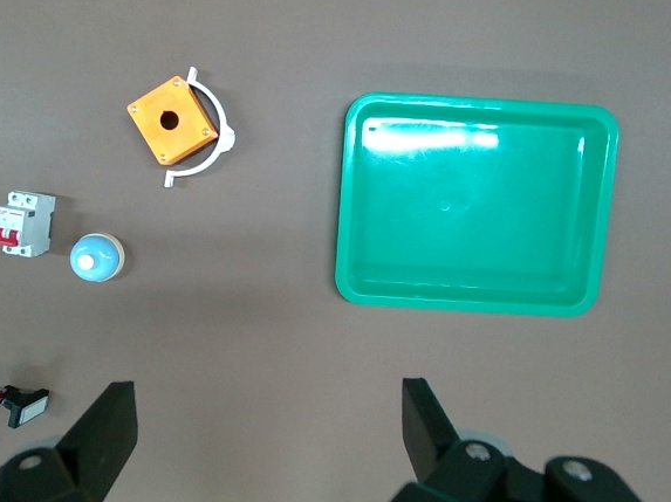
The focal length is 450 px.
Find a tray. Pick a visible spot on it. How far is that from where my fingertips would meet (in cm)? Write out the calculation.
Where the fingertips would meet: pixel (269, 387), depth ~ 16.4 cm
Tray: pixel (477, 198), depth ~ 58.0 cm
Forward = object depth - fingertip depth = 58.0 - 16.4 = 41.6 cm
Right of the fingertips ~ 23.9 cm
Down from the fingertips ~ -9.1 cm
Distance = sqrt(forward**2 + right**2 + down**2) = sqrt(41.6**2 + 23.9**2 + (-9.1)**2) = 48.8 cm
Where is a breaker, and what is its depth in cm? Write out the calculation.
Position in the image: (21, 226)
Opposite edges: (18, 254), (26, 192)
Size in the image = sqrt((26 - 18)**2 + (254 - 192)**2) = 63 px
Physical size ~ 7.7 cm
Depth = focal length * physical size / size in the image = 450 * 7.7 / 63 = 55.0 cm
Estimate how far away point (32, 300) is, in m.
0.608
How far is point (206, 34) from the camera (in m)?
0.565
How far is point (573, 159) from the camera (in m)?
0.572
